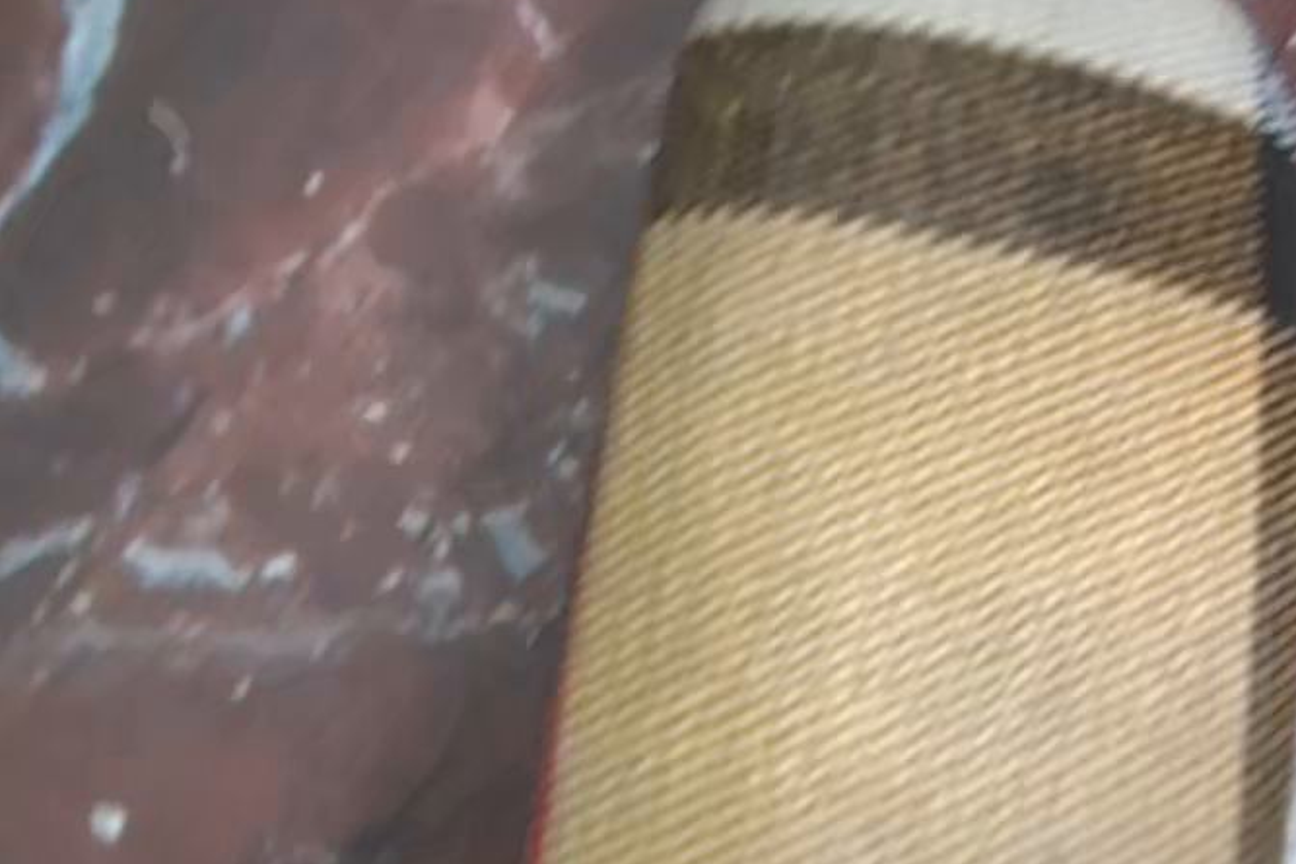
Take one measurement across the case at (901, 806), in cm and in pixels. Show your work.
True size: about 5.9 cm
Edge pixels: (548, 756), (1281, 860)
Apparent size = sqrt((1281 - 548)^2 + (860 - 756)^2) = 740 px
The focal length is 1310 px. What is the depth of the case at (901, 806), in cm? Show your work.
Distance = focal length * true size / apparent size = 1310 * 5.9 / 740 = 10.4 cm
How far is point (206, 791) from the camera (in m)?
0.13
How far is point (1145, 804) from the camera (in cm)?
9.9
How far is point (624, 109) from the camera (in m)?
0.14
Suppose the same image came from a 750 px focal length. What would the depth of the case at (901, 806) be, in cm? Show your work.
Distance = focal length * true size / apparent size = 750 * 5.9 / 740 = 6.0 cm
